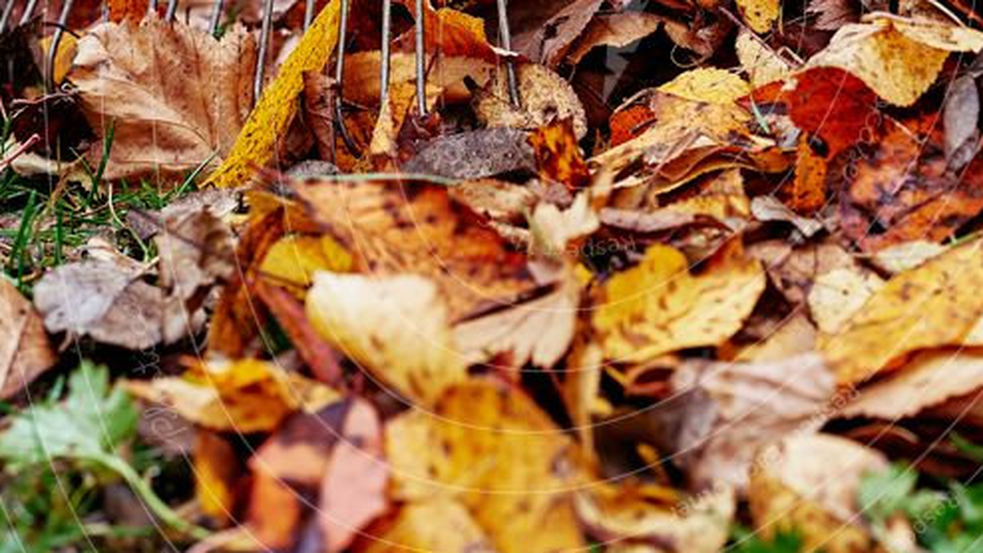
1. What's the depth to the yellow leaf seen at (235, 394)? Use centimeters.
81.9
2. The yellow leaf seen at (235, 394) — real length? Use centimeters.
8.2
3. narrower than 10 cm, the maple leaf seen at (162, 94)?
yes
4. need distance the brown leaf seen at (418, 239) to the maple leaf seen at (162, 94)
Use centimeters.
21.9
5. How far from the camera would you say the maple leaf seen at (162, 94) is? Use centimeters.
103.1
